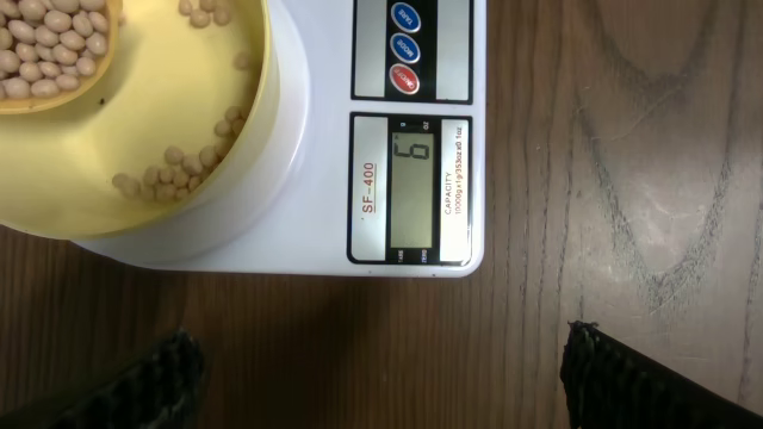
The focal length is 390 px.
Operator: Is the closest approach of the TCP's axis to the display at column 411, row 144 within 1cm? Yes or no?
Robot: no
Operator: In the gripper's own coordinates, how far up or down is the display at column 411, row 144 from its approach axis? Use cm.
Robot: 2.3 up
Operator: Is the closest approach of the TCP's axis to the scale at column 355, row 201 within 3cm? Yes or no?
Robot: yes
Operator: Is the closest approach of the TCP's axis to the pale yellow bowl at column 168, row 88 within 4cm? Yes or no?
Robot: no
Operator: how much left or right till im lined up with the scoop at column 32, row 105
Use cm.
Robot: 13.1 to the left
